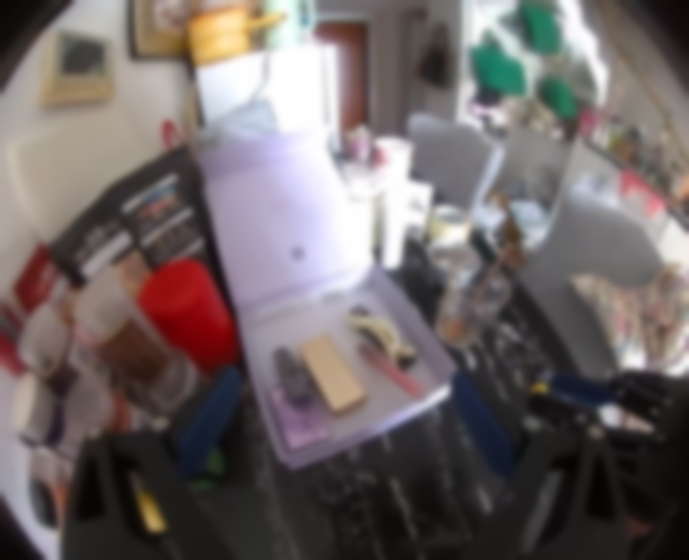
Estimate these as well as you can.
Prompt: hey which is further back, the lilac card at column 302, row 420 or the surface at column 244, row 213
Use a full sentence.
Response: Of the two, the lilac card at column 302, row 420 and the surface at column 244, row 213, the farther is the surface at column 244, row 213.

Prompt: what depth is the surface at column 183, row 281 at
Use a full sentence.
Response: From the lens, the surface at column 183, row 281 is about 26.2cm away.

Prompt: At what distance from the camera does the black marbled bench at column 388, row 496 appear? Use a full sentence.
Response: As far as I can tell, the black marbled bench at column 388, row 496 is 23.3cm from the camera.

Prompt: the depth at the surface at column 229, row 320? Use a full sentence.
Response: From the lens, the surface at column 229, row 320 is about 33.1cm away.

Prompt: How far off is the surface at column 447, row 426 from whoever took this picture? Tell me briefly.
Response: The surface at column 447, row 426 sits 28.8cm from the camera.

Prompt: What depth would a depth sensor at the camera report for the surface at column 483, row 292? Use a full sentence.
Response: The range from the camera to the surface at column 483, row 292 is 34.0cm.

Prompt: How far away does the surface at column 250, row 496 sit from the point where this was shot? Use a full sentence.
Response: The distance from the camera to the surface at column 250, row 496 is 23.0cm.

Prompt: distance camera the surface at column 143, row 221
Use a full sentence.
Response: The distance from the camera to the surface at column 143, row 221 is 26.4cm.

